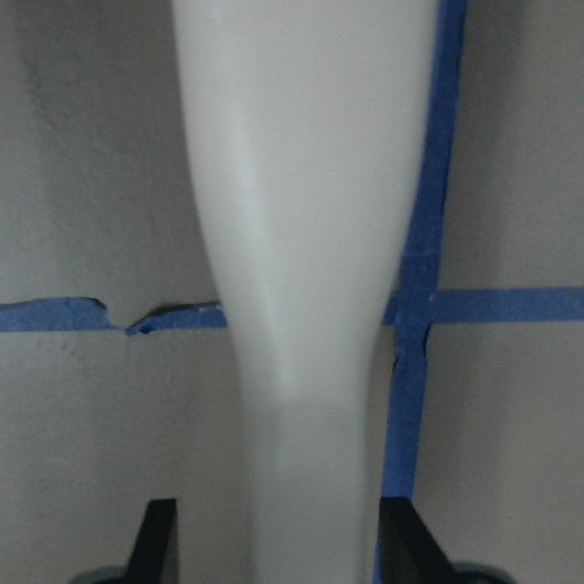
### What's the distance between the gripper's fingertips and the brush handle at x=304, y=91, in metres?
~0.114 metres

